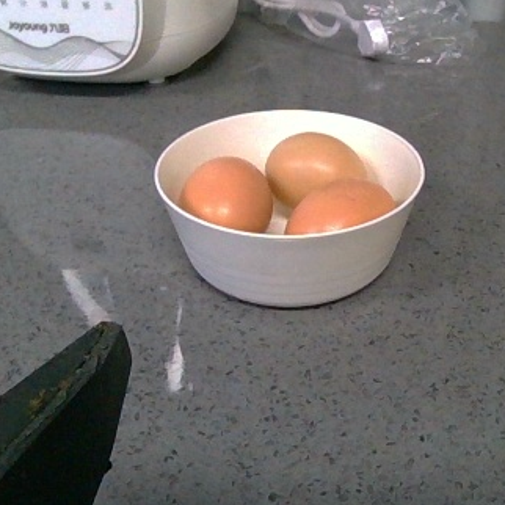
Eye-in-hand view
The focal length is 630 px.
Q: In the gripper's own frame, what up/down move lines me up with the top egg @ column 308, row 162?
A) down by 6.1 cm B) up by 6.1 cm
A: A)
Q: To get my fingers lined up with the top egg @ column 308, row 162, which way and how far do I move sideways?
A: Left by 1.5 cm
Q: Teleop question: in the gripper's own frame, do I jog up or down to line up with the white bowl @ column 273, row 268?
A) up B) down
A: B)
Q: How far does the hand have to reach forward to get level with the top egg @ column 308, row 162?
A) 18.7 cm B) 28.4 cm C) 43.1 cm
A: A)
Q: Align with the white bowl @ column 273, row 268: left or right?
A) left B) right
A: A)
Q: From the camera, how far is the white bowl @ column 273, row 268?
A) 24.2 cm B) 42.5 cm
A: A)
